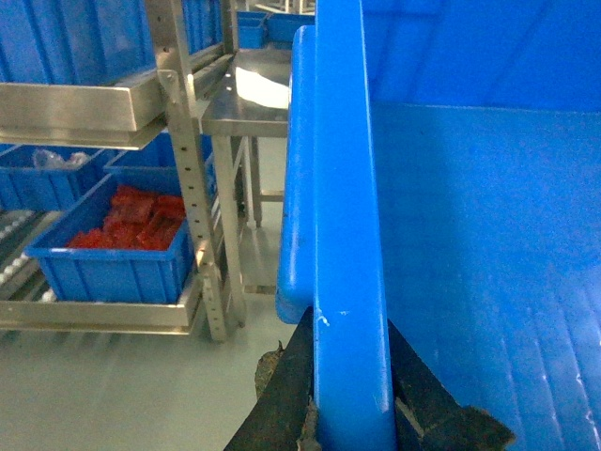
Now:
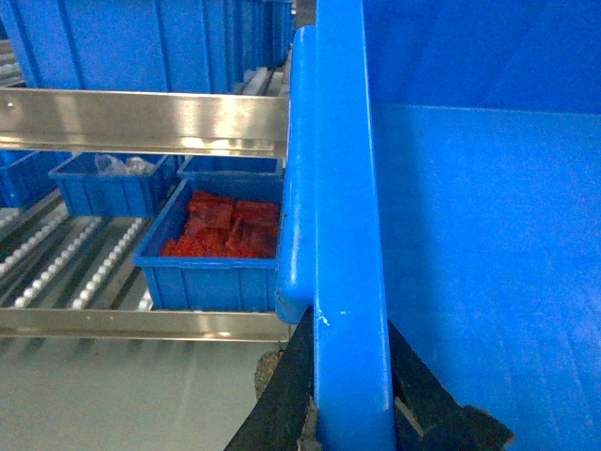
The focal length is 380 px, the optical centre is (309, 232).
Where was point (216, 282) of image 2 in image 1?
[111, 274]
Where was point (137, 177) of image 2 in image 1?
[66, 171]
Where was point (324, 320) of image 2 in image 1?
moved
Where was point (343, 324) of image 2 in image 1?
moved
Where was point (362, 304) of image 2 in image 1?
moved
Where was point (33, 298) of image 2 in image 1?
out of view
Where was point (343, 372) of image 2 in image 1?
moved
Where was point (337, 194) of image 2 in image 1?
moved
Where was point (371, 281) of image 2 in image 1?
moved
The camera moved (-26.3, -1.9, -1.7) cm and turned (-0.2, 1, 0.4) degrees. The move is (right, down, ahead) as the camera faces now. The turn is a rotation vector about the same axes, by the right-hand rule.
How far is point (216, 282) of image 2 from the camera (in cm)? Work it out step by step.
In image 1: (111, 274)
Lens distortion: small
Without the rotation = (111, 274) rotated by (0.2, -1, -0.4) degrees = (103, 274)
Parallax in x = 103 − 216 = -113 px
Pixels from centre = 103 − 309 = -206 px
Depth = (focal length × move right − pixels from centre × move ahead) / parallax = (380 × (-26.3) − (-206) × (-1.7)) / (-113) = (-9994 − 350.2) / (-113) = -10344.2 / (-113) = 91.5 cm
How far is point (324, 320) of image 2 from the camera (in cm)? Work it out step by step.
In image 1: it moved, so can't triangulate
Estimated depth ≈ 7.5 cm
